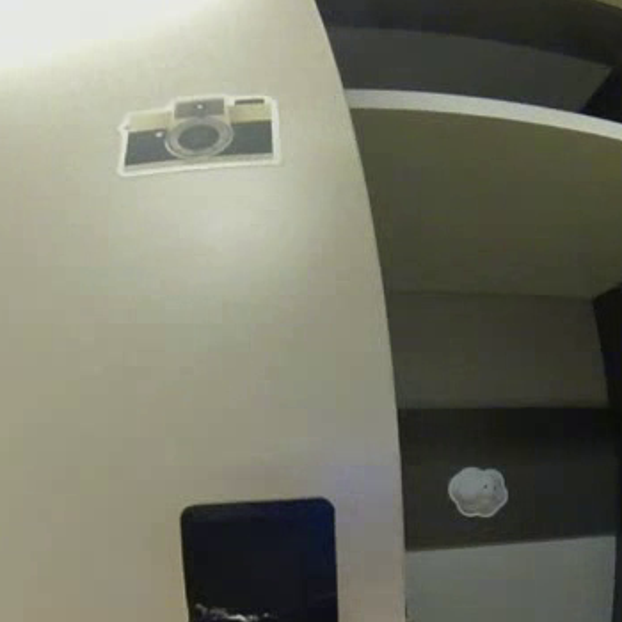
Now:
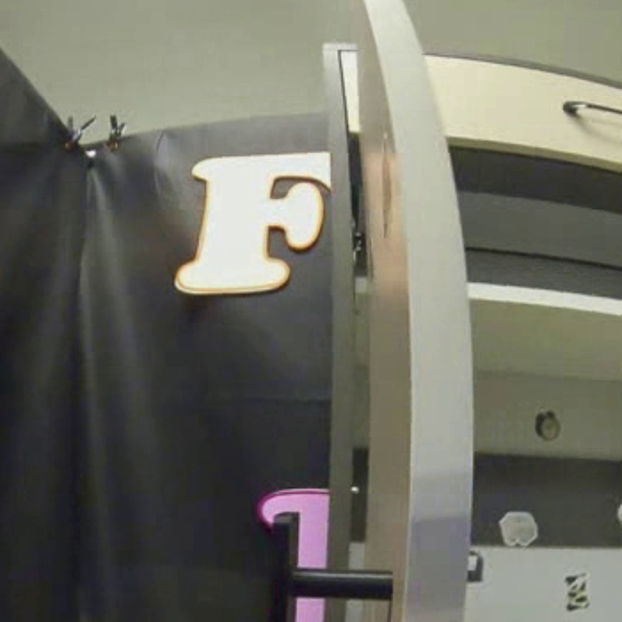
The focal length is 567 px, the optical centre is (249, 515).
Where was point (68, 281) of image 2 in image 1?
out of view
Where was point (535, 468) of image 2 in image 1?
hidden
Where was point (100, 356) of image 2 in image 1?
out of view
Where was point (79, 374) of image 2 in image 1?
out of view
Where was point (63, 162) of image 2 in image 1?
out of view
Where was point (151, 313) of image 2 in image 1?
out of view
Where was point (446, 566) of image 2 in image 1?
moved
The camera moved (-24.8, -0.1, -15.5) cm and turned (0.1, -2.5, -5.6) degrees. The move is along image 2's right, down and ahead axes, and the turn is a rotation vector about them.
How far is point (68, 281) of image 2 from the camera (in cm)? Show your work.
Same point in image 1: out of view, so can't triangulate
Depth ≈ 76.4 cm
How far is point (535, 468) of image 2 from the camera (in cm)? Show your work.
Same point in image 1: hidden, so can't triangulate
Depth ≈ 54.7 cm
